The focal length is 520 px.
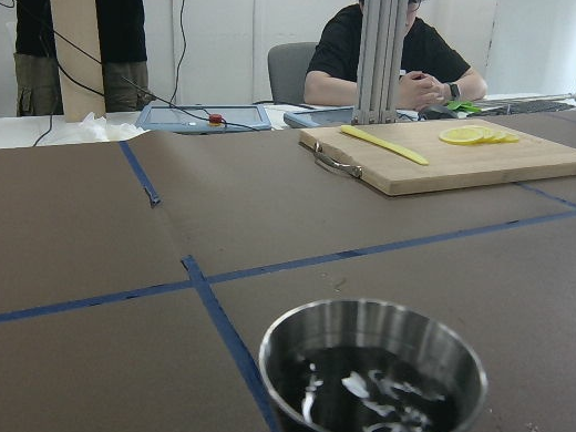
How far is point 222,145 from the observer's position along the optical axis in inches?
27.56

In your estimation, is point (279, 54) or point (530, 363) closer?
point (530, 363)

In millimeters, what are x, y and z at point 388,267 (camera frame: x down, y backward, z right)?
(40, -400, 78)

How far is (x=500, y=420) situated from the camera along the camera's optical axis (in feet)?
0.84

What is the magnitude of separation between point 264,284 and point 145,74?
146.0cm

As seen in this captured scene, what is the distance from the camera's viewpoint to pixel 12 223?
44.9cm

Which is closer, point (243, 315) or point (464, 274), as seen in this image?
point (243, 315)

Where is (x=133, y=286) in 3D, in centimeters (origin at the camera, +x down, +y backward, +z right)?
(4.9, -36.0, -10.8)

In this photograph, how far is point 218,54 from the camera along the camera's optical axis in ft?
8.55

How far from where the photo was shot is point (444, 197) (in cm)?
54.7

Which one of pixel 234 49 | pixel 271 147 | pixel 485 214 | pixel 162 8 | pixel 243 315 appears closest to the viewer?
pixel 243 315

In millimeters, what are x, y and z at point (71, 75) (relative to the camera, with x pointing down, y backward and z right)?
(-324, -1183, -500)

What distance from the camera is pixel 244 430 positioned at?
24.6 centimetres

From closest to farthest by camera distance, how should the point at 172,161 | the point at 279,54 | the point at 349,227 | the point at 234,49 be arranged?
the point at 349,227, the point at 172,161, the point at 279,54, the point at 234,49

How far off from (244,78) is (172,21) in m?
0.47

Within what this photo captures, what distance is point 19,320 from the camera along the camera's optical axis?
1.045ft

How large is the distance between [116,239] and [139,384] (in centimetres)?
18.1

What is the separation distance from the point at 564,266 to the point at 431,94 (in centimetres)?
116.8

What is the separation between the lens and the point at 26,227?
440mm

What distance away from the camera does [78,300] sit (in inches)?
13.45

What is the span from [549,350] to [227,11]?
253.0cm

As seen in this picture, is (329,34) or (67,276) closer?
(67,276)

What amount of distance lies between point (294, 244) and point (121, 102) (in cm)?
131.9
